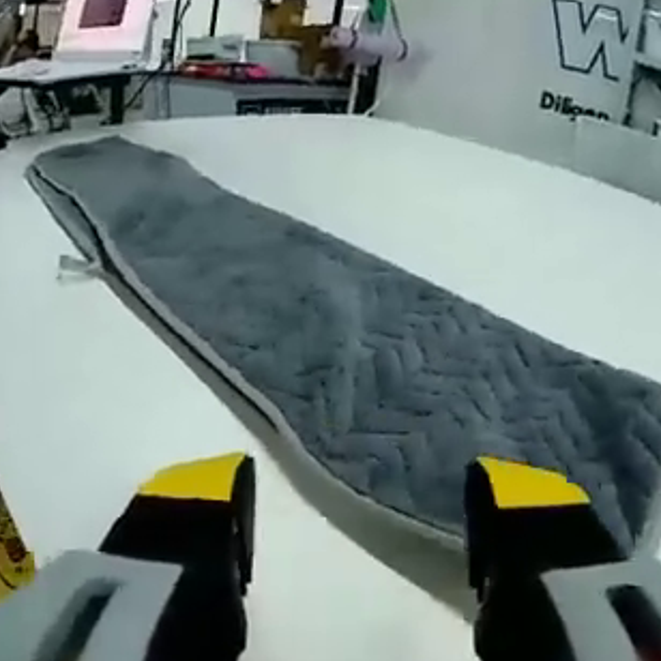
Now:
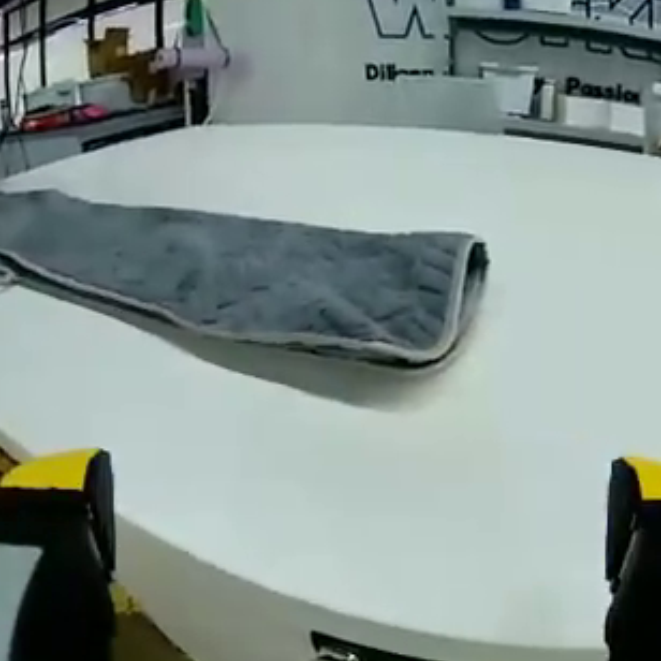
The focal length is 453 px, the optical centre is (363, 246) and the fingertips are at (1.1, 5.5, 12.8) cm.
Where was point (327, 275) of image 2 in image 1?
[506, 412]
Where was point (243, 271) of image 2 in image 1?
[396, 372]
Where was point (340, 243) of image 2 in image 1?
[525, 354]
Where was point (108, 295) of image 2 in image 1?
[203, 350]
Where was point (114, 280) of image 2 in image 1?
[218, 328]
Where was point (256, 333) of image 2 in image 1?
[400, 502]
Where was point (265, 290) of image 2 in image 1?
[421, 420]
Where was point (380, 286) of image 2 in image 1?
[572, 450]
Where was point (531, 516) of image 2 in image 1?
out of view
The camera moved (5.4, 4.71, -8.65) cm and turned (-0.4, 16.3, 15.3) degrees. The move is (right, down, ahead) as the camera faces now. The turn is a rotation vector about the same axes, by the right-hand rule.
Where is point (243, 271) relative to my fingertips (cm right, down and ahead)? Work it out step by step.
In image 1: (396, 372)
Lens distortion: small
Without the rotation = (396, 372) rotated by (0.4, -16.3, -15.3) degrees = (300, 374)
Shift in y = 374 - 271 = 103 px
Pixels from centre = 374 - 246 = 128 px
Depth = (focal length × move down - pixels from centre × move ahead) / shift = (453 × 4.71 - 128 × (-8.65)) / 103 = (2133.63 - (-1107.2)) / 103 = 3240.83 / 103 = 31.5 cm
Right of the camera ≈ -8.6 cm
Down from the camera ≈ 1.8 cm
Offset = (right, down, depth) - fingertips = (-8.6, 1.8, 31.5) - (1.1, 5.5, 12.8) = (-9.7, -3.7, 18.7) cm
If I closed now, would that point be between the fingertips? no
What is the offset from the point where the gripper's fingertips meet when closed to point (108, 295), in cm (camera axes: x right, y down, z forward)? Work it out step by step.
In image 1: (203, 350)
Lens distortion: large, but it mostly cancels out here
Without the rotation = (203, 350) rotated by (0.4, -16.3, -15.3) degrees = (80, 425)
Shift in y = 425 - 295 = 130 px
Pixels from centre = 425 - 246 = 179 px
Depth = (focal length × move down - pixels from centre × move ahead) / shift = (453 × 4.71 - 179 × (-8.65)) / 130 = (2133.63 - (-1548.35)) / 130 = 3681.98 / 130 = 28.3 cm
Right of the camera ≈ -18.1 cm
Down from the camera ≈ 3.5 cm
Offset = (right, down, depth) - fingertips = (-18.1, 3.5, 28.3) - (1.1, 5.5, 12.8) = (-19.2, -2.0, 15.5) cm
If I closed now, would that point be between the fingertips? no
